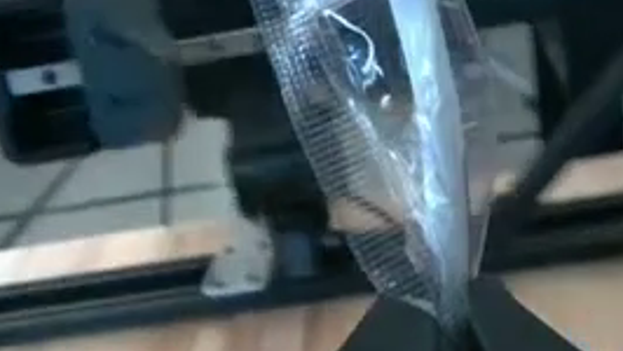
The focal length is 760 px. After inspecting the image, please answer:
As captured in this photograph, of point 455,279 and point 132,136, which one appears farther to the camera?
point 132,136

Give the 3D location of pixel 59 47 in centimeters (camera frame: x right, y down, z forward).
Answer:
(-9.2, -4.7, 28.7)

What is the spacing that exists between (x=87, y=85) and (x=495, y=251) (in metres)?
0.398

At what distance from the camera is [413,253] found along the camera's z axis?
0.344 feet

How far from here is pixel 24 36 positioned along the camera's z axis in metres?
0.283

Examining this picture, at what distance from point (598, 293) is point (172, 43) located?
0.388 metres

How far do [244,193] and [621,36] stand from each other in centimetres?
55.9

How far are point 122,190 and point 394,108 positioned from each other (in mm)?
3009

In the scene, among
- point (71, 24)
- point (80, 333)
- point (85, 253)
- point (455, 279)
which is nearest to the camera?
point (455, 279)

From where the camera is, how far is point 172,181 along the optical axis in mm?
3000

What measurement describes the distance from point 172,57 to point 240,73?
0.127 ft

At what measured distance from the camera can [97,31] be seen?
27.4 cm

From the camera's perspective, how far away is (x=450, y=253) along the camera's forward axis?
4.01 inches

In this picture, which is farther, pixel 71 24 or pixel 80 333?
pixel 80 333

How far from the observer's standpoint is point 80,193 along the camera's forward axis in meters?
3.086

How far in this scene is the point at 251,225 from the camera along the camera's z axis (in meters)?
0.701

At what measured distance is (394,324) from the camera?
88mm

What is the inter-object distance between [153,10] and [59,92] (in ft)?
0.152

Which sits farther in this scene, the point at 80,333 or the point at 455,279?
the point at 80,333

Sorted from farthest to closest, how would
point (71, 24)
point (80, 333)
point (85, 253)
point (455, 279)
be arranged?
point (85, 253)
point (80, 333)
point (71, 24)
point (455, 279)

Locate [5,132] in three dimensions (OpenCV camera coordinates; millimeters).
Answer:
(-112, -16, 288)

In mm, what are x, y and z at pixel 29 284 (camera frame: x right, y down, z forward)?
(-255, 99, 711)

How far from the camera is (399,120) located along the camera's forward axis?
0.108m
